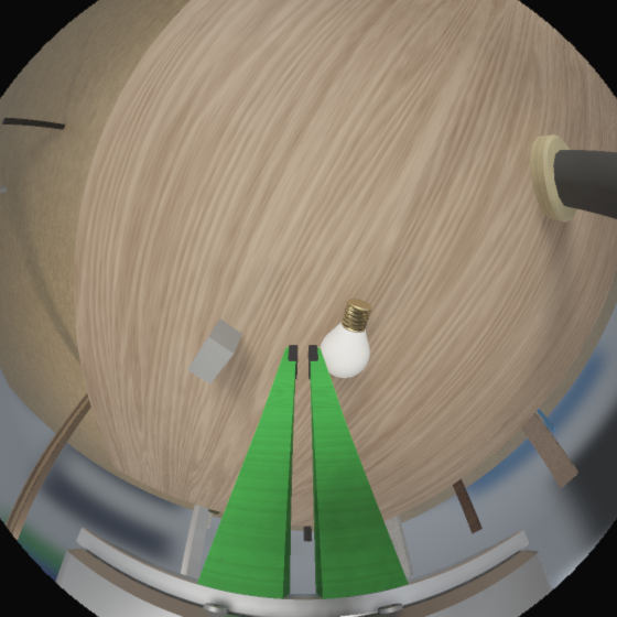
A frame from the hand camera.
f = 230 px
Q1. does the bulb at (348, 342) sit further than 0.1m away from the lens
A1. Yes

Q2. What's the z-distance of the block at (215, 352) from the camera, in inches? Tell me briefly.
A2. The block at (215, 352) is at a depth of 5.8in.

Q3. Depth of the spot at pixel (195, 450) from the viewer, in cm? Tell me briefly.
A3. The spot at pixel (195, 450) has a depth from the camera of 24.4cm.

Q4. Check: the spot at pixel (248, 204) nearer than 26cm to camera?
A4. Yes

